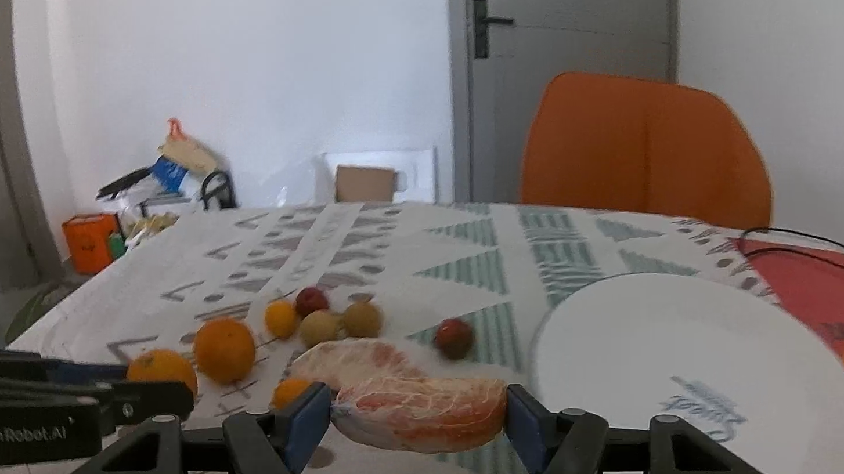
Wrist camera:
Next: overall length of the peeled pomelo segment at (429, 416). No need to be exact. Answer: Approximately 5 cm.
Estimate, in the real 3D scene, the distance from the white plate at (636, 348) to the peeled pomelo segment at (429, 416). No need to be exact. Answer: My estimate is 18 cm.
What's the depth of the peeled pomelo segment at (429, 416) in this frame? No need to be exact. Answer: It's about 12 cm away.
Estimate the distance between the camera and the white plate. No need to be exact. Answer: Close to 24 cm.
